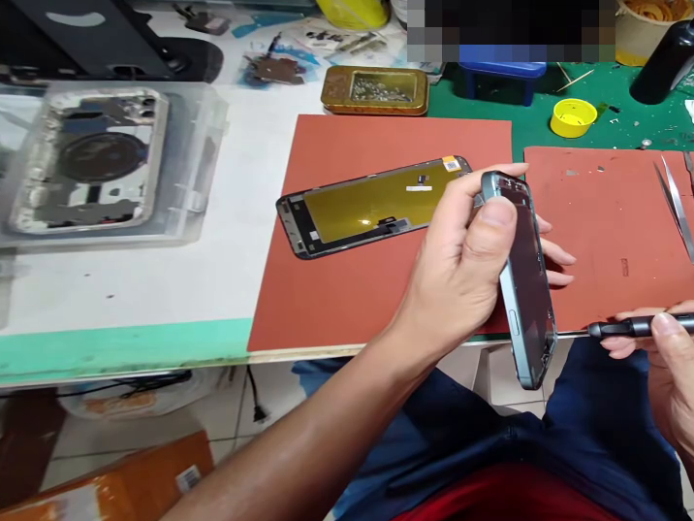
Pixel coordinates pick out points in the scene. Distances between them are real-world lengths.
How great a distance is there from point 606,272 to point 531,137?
183 mm

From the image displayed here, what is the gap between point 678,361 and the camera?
0.125m

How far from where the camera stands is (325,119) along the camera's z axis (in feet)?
1.042

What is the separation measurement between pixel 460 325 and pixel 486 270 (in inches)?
1.81

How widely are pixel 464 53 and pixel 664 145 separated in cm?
21.8

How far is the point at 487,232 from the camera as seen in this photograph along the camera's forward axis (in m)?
0.128

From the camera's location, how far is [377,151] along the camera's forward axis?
0.288 meters

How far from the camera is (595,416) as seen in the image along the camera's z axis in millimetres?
336

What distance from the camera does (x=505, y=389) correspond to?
37.60 inches

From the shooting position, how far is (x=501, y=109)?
264 millimetres

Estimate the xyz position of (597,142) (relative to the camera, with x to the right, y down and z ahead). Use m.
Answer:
(0.211, -0.149, 0.220)

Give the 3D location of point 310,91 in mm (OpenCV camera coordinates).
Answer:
(-34, -207, 334)

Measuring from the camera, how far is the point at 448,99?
286mm

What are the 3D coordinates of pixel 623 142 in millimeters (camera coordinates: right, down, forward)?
(238, -150, 210)

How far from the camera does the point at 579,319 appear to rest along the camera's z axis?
197 millimetres
